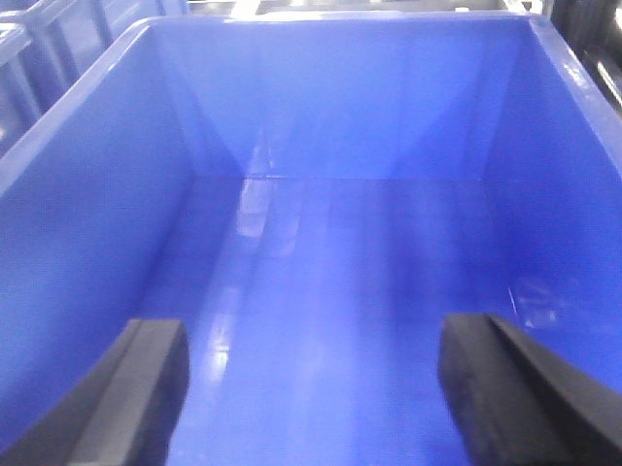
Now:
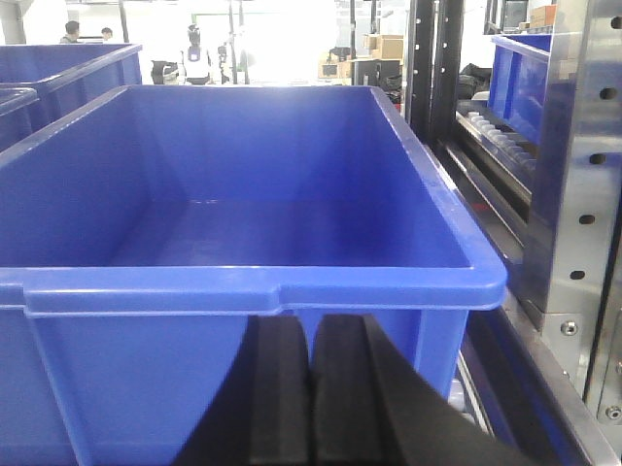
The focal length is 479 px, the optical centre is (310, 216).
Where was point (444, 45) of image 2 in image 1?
out of view
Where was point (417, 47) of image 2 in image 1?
out of view
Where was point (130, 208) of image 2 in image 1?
[166, 202]
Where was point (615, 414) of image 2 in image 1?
out of view
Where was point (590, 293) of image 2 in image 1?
out of view
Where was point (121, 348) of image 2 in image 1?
out of view
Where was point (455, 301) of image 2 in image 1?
out of view
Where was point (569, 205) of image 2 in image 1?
out of view
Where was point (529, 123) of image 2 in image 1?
out of view
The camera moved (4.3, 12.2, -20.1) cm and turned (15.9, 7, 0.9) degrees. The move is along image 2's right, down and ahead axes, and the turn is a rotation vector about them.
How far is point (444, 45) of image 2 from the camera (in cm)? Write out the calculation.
Match in image 1: out of view, so can't triangulate
Depth ≈ 97.0 cm
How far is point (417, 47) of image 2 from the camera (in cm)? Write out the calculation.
Match in image 1: out of view, so can't triangulate
Depth ≈ 96.6 cm
